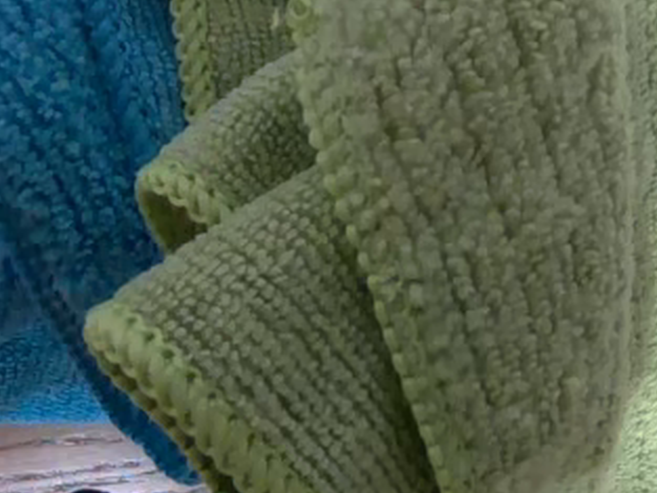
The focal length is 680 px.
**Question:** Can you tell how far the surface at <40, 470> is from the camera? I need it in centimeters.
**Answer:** 14.2 cm.

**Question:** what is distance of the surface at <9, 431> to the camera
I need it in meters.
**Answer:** 0.140 m.

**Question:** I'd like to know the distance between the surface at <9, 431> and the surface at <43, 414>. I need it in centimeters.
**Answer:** 2.2 cm.

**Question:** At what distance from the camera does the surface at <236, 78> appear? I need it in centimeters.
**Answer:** 10.8 cm.

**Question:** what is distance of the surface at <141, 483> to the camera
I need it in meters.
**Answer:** 0.145 m.

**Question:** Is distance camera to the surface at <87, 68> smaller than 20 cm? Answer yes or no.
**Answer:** Yes.

